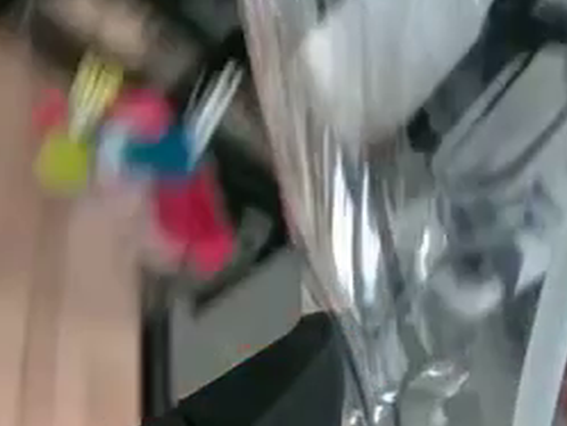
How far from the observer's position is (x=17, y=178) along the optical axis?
64.3cm

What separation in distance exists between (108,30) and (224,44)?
4.09 inches

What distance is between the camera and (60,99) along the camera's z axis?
0.743m

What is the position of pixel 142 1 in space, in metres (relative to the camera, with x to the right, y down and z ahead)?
(-0.124, -0.194, 0.716)

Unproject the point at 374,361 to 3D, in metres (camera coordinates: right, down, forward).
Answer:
(0.012, 0.020, 0.098)

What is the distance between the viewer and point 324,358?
0.094 meters

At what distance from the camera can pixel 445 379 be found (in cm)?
9.5

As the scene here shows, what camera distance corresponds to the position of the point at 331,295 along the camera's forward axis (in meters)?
0.100

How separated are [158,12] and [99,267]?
0.243 m

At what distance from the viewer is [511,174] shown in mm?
90

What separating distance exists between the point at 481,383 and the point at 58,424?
0.483 m

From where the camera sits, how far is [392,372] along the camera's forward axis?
97 mm

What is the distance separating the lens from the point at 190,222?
1.726 ft

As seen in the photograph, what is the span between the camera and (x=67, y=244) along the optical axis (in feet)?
2.100

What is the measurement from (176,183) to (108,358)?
6.48 inches

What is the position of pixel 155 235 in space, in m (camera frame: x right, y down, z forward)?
(-0.082, 0.015, 0.527)
